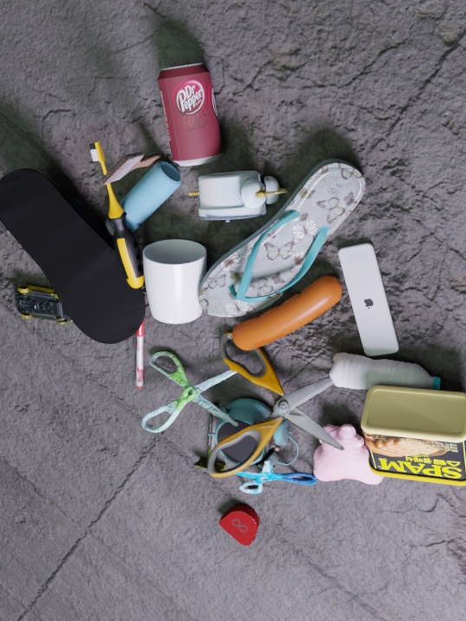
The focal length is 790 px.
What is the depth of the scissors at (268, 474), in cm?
109.9
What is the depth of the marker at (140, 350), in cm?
112.4
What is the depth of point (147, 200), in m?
1.010
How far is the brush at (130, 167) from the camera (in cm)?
95.3
